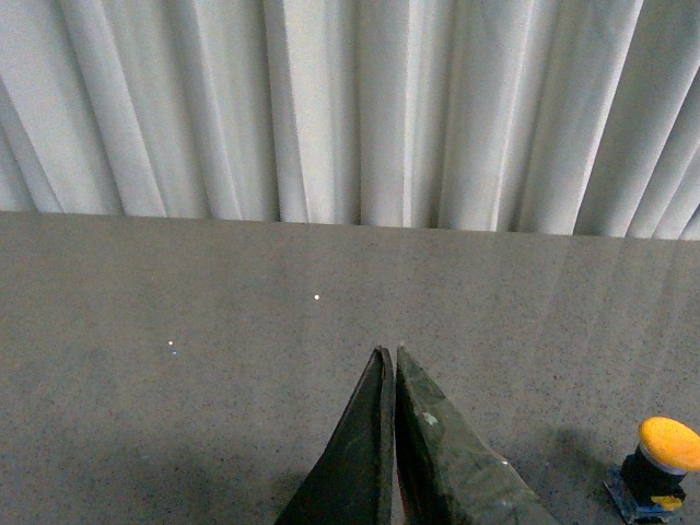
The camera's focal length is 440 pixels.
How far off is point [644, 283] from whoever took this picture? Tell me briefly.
About 22.2 inches.
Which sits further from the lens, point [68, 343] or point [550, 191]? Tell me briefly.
Point [550, 191] is the more distant one.
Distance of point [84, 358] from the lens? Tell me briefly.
Roughly 17.1 inches from the viewpoint.
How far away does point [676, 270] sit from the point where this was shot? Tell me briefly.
The depth is 23.3 inches.
